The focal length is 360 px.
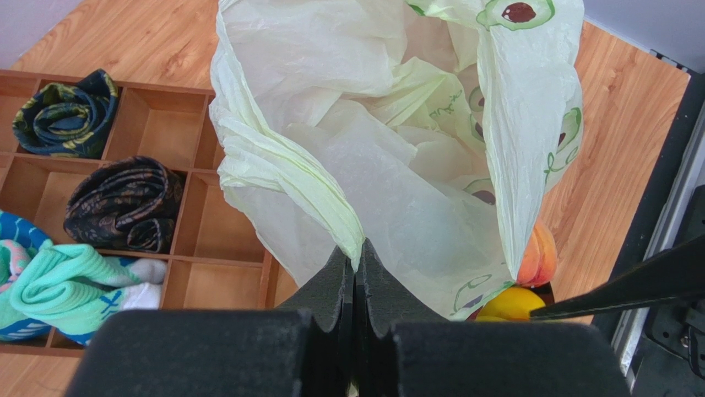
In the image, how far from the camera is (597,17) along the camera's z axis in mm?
483

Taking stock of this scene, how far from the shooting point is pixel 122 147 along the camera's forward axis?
36.1cm

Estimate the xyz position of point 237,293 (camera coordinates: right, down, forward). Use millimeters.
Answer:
(-121, 92, 358)

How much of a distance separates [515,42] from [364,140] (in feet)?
0.345

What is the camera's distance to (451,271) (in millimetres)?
212

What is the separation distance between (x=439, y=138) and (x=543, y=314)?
0.445 ft

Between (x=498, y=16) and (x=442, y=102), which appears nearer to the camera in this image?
(x=498, y=16)

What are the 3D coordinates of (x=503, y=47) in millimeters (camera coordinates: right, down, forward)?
(72, -77, 177)

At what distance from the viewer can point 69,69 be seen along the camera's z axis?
0.414 m

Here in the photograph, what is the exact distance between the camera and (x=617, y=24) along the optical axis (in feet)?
1.577

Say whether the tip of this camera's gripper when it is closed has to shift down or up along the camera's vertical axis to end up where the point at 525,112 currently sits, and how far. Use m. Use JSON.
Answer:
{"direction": "up", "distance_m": 0.062}

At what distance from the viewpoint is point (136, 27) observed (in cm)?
43.4

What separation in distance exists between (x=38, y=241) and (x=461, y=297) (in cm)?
33.6

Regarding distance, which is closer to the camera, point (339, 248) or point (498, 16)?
point (339, 248)

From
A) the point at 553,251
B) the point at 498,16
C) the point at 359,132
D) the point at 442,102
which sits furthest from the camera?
the point at 553,251

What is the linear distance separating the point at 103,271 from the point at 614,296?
1.119 feet

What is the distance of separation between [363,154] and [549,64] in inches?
4.58

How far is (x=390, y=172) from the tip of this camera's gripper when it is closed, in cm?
9.7

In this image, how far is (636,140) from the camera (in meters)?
0.433

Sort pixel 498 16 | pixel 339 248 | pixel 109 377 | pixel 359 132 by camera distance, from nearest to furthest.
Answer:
pixel 109 377 → pixel 339 248 → pixel 498 16 → pixel 359 132

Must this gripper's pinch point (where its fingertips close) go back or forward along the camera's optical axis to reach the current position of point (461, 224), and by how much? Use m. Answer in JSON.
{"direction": "forward", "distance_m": 0.074}

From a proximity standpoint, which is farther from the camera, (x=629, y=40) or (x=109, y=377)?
(x=629, y=40)

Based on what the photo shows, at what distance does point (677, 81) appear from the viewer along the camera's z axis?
1.504 ft

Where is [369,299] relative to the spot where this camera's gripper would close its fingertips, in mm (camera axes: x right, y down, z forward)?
(4, 5, -63)

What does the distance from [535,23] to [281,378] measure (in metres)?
0.211

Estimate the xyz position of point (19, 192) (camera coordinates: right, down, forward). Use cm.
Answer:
(-32.9, -0.9, 34.4)

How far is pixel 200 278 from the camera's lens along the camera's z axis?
1.179ft
